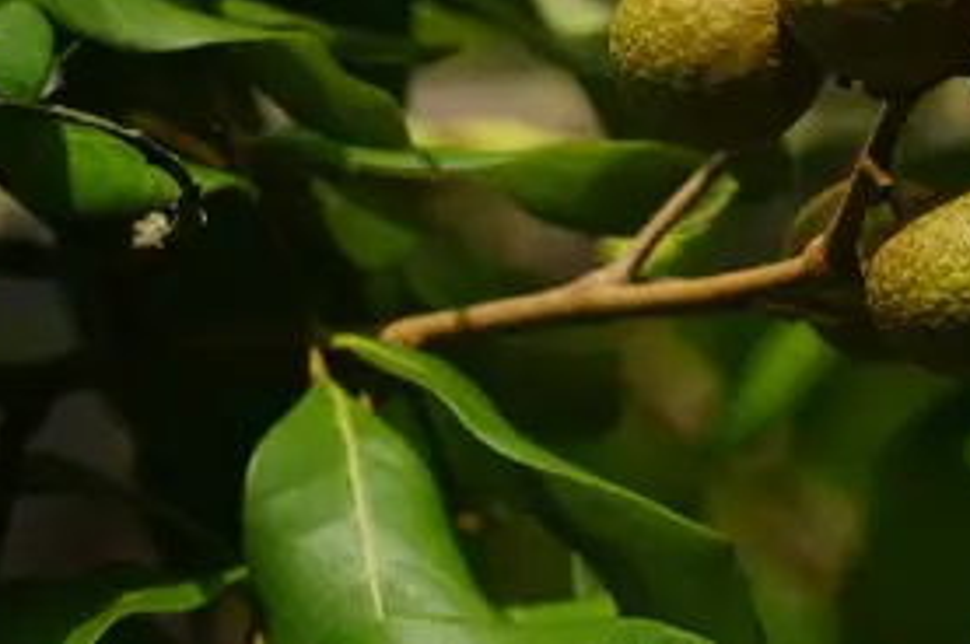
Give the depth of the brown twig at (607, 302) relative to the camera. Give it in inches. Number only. 19
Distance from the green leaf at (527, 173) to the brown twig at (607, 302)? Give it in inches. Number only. 1
